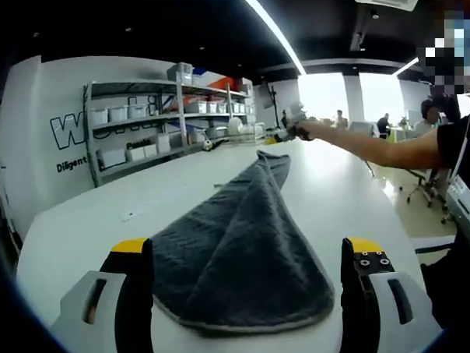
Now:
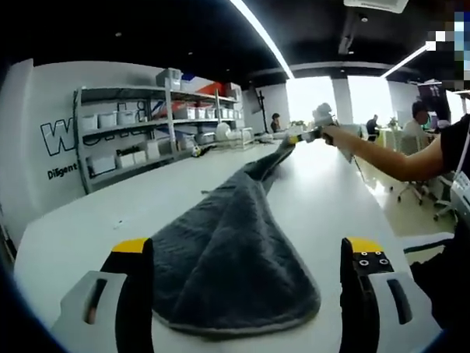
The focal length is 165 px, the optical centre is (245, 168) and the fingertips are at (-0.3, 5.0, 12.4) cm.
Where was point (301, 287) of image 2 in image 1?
[316, 284]
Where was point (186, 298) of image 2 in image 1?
[199, 293]
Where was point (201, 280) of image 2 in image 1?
[215, 275]
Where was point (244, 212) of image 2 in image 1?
[259, 206]
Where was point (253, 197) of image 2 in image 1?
[267, 191]
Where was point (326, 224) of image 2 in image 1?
[338, 221]
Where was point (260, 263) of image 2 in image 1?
[276, 259]
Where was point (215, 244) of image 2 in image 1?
[231, 238]
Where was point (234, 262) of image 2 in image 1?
[249, 256]
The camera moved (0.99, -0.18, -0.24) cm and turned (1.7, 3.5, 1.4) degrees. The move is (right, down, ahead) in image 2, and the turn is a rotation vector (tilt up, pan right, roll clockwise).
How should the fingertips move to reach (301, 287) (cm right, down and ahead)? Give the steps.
Same point in image 1: (316, 284)
Lens distortion: too large to triangulate
Estimated depth ≈ 14.0 cm
Right of the camera ≈ 6.2 cm
Down from the camera ≈ 13.2 cm
From the fingertips = (right, down, depth) − fingertips = (6.2, 13.2, 14.0) − (-0.3, 5.0, 12.4) = (6.5, 8.2, 1.6) cm
Between the fingers? no
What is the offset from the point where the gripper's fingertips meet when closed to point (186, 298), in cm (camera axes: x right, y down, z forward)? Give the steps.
Same point in image 1: (199, 293)
Lens distortion: too large to triangulate
Estimated depth ≈ 13.2 cm
Right of the camera ≈ -6.6 cm
Down from the camera ≈ 14.4 cm
From the fingertips = (right, down, depth) − fingertips = (-6.6, 14.4, 13.2) − (-0.3, 5.0, 12.4) = (-6.3, 9.4, 0.8) cm
Between the fingers? no
